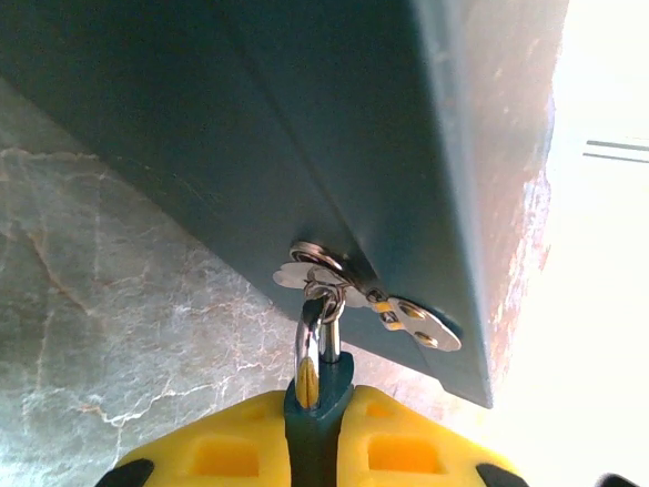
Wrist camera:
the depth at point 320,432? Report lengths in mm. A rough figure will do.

72 mm.

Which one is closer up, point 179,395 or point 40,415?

Point 40,415.

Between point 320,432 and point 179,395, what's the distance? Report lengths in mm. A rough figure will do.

69 mm.

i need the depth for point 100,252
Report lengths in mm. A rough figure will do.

93 mm.

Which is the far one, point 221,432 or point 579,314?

Point 579,314.

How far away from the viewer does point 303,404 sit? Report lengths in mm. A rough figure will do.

75 mm.

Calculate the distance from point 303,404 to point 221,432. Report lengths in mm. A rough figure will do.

15 mm.

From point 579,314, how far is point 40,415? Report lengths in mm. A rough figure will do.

745 mm.

